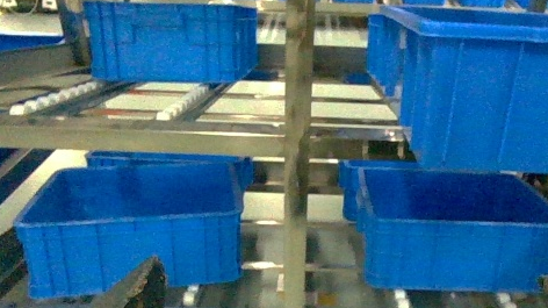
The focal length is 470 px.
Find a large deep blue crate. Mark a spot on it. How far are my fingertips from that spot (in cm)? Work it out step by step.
Where the fingertips would meet: pixel (364, 273), depth ≈ 10.0 cm
Large deep blue crate: pixel (165, 41), depth ≈ 95.5 cm
Forward = object depth - fingertip depth = 95.5 - 10.0 = 85.5 cm
Right of the fingertips ≈ -33.1 cm
Down from the fingertips ≈ -28.0 cm
Straight-line distance = √(forward² + right² + down²) = √(85.5² + (-33.1)² + (-28.0)²) = 95.9 cm
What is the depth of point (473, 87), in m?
0.54
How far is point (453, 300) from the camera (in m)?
1.30
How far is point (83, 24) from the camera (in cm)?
128.3
